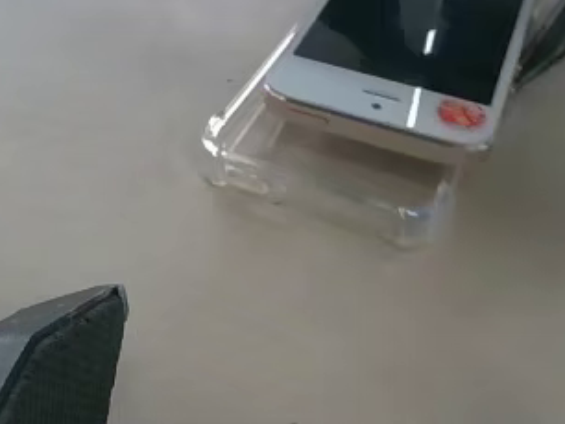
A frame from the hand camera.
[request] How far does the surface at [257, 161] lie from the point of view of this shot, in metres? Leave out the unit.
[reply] 0.174
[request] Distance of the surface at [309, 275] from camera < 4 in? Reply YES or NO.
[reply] NO.
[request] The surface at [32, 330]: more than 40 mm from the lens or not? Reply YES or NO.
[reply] YES.
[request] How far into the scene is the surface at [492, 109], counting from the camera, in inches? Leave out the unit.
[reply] 6.8
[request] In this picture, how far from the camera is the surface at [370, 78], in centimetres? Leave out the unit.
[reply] 18.0
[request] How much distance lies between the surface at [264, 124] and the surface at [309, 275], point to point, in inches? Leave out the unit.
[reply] 1.9
